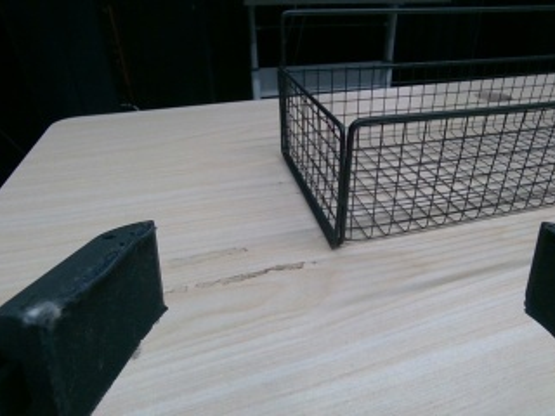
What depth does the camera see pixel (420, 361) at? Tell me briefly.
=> From the lens, pixel (420, 361) is about 15.8 cm away.
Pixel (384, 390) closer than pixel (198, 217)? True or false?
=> true
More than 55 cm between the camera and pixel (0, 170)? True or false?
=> true
